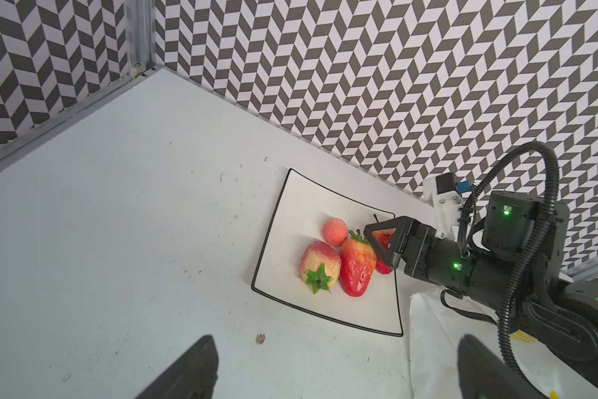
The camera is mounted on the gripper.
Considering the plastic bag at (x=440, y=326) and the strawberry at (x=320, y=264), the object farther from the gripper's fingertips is the plastic bag.
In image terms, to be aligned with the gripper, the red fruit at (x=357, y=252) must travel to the left.
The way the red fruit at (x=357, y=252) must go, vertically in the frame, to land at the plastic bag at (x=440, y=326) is down.
